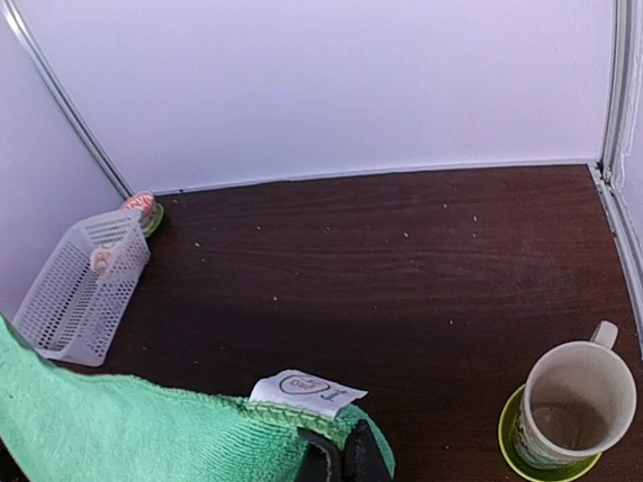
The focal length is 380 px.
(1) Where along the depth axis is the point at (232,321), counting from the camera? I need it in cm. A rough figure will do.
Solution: 57 centimetres
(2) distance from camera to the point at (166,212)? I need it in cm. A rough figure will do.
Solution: 87 centimetres
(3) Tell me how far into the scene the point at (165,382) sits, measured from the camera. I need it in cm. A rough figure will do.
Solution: 53 centimetres
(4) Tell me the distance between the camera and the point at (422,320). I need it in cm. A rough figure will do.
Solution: 48 centimetres
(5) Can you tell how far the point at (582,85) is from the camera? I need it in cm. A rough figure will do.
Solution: 48 centimetres
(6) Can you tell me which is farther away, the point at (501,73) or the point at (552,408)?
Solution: The point at (501,73)
